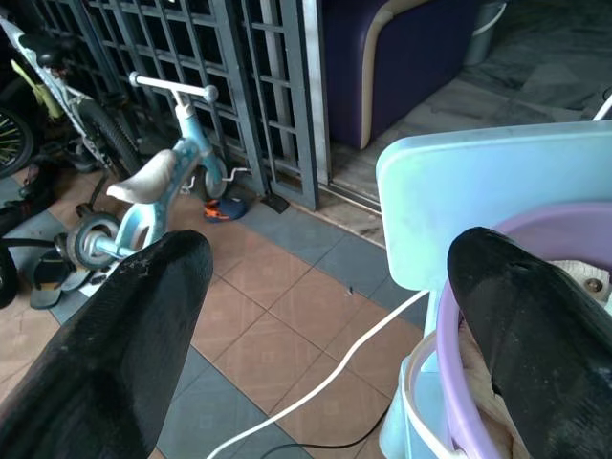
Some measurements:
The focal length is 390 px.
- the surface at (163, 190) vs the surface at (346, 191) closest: surface at (163, 190)
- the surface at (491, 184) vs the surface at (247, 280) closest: surface at (491, 184)
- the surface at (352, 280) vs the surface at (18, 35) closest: surface at (352, 280)
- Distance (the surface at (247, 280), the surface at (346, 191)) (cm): 45.3
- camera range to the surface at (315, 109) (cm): 116.7
